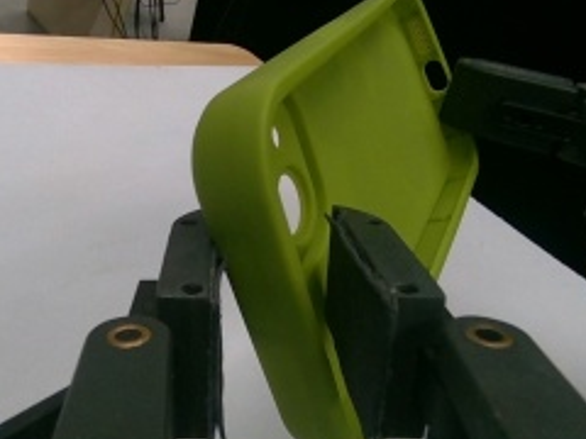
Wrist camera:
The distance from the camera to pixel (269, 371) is 101 mm.
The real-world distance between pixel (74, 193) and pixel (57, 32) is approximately 1718 mm.
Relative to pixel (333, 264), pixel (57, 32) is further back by 1639 mm.
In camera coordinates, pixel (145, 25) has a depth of 1692 mm.
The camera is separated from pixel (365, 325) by 83 mm.
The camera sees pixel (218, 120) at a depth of 85 mm.
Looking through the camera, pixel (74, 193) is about 292 mm away.
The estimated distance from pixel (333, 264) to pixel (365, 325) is 15 mm.
